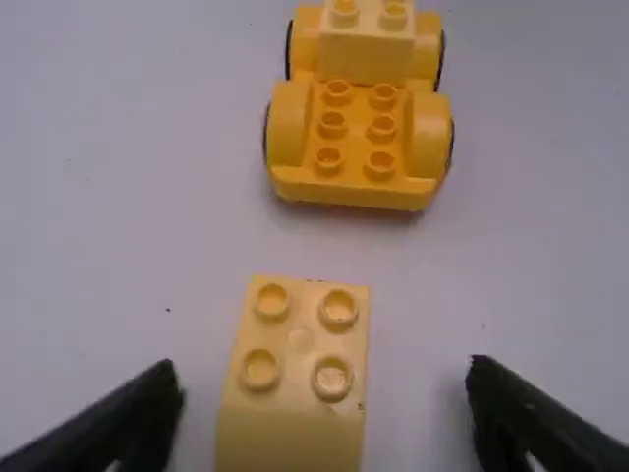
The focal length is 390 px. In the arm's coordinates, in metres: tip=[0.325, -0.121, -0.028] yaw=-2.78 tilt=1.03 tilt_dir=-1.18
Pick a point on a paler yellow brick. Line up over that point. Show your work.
Paler yellow brick: at (369, 47)
Spot straight below the gripper: (324, 379)
Gap right in the picture ≈ 0.017 m
Gap up in the picture ≈ 0.102 m
Picture right, in the arm's axes = (cos(yaw), sin(yaw)) = (cos(-2.78), sin(-2.78)) = (-0.935, -0.354)
Picture up, in the arm's axes = (-sin(yaw), cos(yaw)) = (0.354, -0.935)
Move = gap right * picture right + gap up * picture up = 0.017 * (-0.935, -0.354) + 0.102 * (0.354, -0.935) = (0.020, -0.101) m
New position = tip + move = (0.325, -0.121) + (0.020, -0.101) = (0.345, -0.222) m
Length of the move = sqrt(0.020^2 + (-0.101)^2) = 0.103 m
Lined up already (within 0.02 m)? 0.103 >= 0.02, so no
